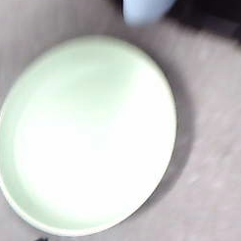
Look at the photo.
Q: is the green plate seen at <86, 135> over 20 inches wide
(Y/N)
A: N
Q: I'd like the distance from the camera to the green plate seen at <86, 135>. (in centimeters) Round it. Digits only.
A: 46
